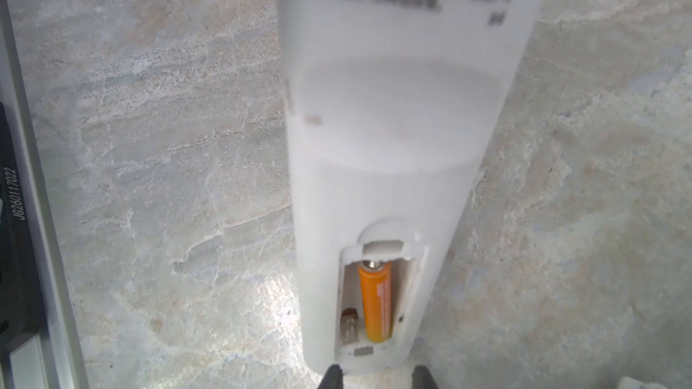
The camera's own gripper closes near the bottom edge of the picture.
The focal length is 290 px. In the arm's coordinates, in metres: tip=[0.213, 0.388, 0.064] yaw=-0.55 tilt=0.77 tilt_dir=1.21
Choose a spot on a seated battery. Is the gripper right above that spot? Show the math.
Seated battery: pixel (377, 303)
Going straight down, the gripper lands at: (384, 367)
Error right in the image ≈ 0.001 m
Error up in the image ≈ 0.023 m
Image right, in the arm's axes = (cos(yaw), sin(yaw)) = (cos(-0.55), sin(-0.55)) = (0.853, -0.523)
Image up, in the arm's axes = (-sin(yaw), cos(yaw)) = (0.523, 0.853)
Move = error right × image right + error up × image up = 0.001 × (0.853, -0.523) + 0.023 × (0.523, 0.853) = (0.013, 0.019) m
Goal = tip + move = (0.213, 0.388) + (0.013, 0.019) = (0.226, 0.407) m
Distance to move = √(0.013² + 0.019²) = 0.023 m
Lined up (within 0.02 m)? 0.023 ≥ 0.02, so no
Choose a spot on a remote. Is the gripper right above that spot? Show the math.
Remote: pixel (389, 137)
Going straight down, the gripper lands at: (384, 367)
Error right in the image ≈ 0.012 m
Error up in the image ≈ 0.053 m
Image right, in the arm's axes = (cos(yaw), sin(yaw)) = (cos(-0.55), sin(-0.55)) = (0.853, -0.523)
Image up, in the arm's axes = (-sin(yaw), cos(yaw)) = (0.523, 0.853)
Move = error right × image right + error up × image up = 0.012 × (0.853, -0.523) + 0.053 × (0.523, 0.853) = (0.038, 0.039) m
Goal = tip + move = (0.213, 0.388) + (0.038, 0.039) = (0.251, 0.427) m
Distance to move = √(0.038² + 0.039²) = 0.054 m
Lined up (within 0.02 m)? 0.054 ≥ 0.02, so no
